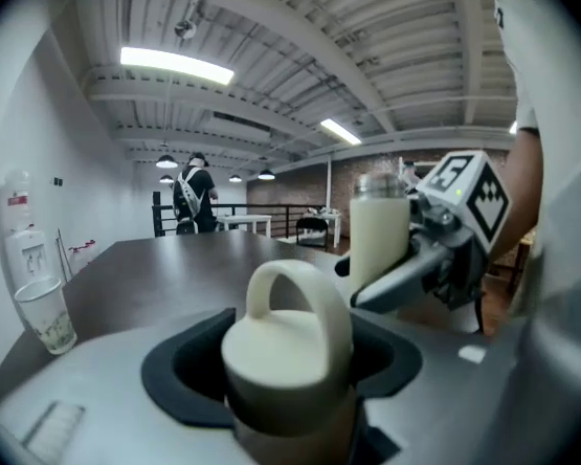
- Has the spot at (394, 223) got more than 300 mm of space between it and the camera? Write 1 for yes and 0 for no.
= 0
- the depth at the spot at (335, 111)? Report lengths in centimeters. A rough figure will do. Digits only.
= 248
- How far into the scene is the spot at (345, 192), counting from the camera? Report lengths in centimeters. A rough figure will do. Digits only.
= 389
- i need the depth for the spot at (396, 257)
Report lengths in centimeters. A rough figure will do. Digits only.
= 14
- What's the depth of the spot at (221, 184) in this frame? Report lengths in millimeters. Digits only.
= 4831
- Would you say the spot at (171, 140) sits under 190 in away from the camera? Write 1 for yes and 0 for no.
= 1
